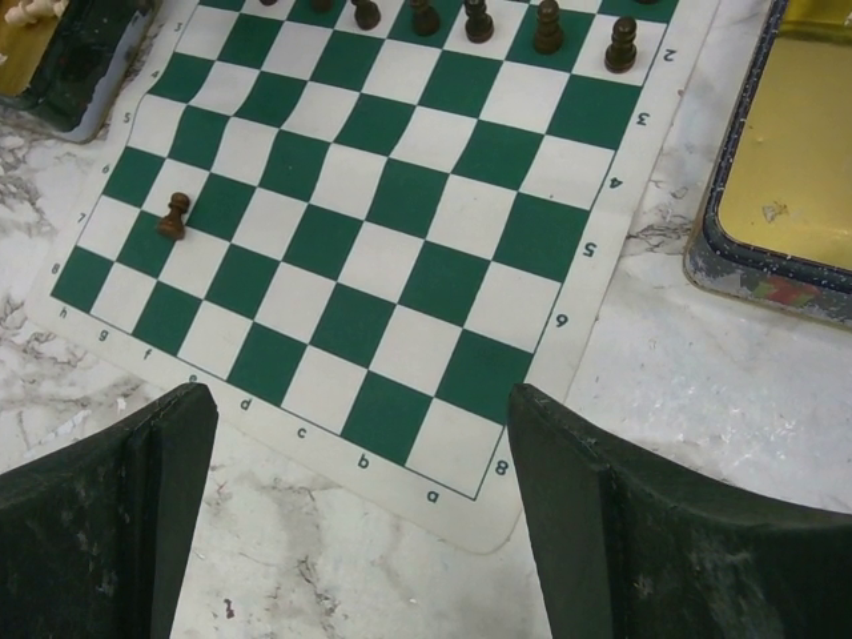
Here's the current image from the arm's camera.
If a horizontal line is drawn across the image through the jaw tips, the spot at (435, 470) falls below it.
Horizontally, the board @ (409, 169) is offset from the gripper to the right.
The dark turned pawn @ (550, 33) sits 24.6cm from the gripper's fingertips.
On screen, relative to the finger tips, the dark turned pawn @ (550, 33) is higher.
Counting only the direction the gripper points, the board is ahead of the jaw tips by 18.6cm.
